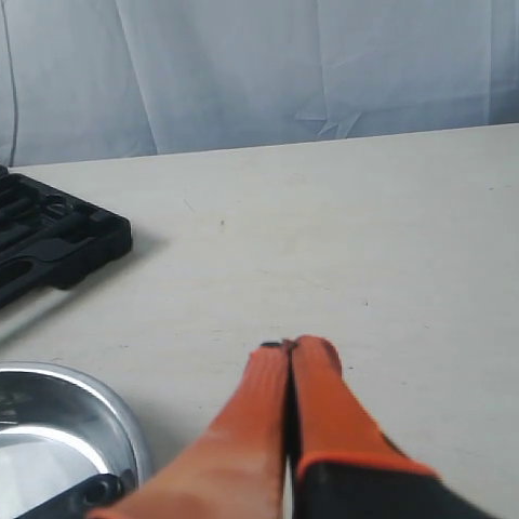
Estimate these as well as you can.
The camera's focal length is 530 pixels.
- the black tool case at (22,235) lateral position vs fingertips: 24.0cm left
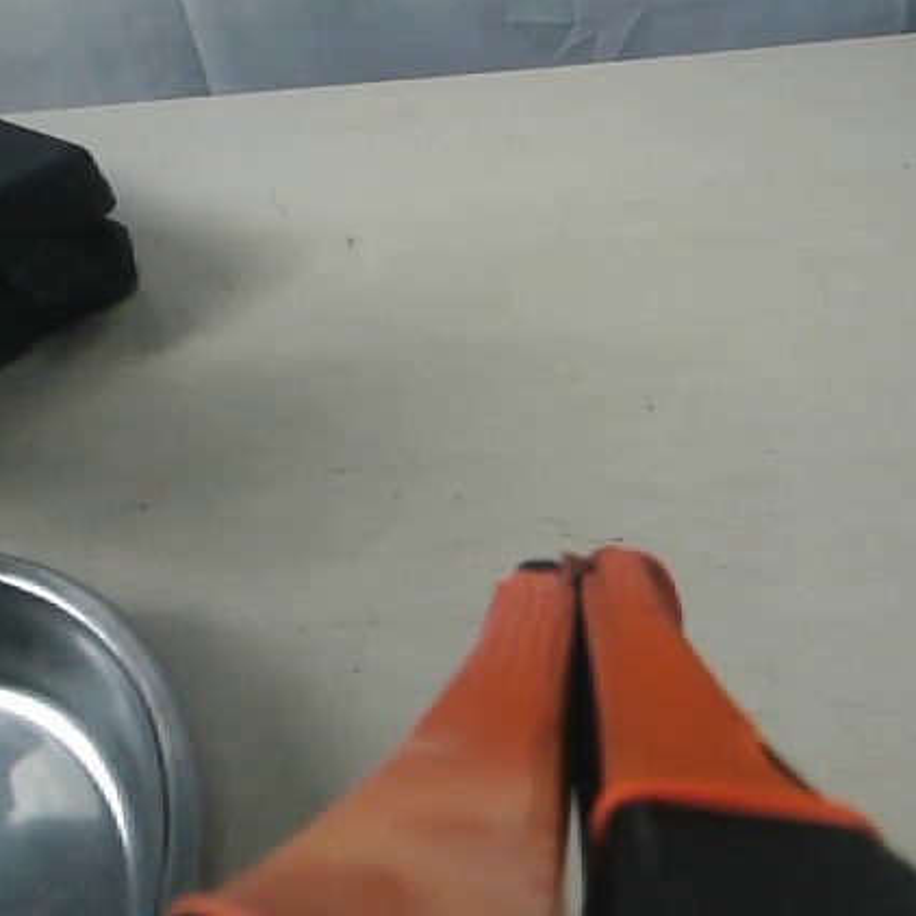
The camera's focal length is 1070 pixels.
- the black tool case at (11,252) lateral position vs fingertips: 22.6cm left
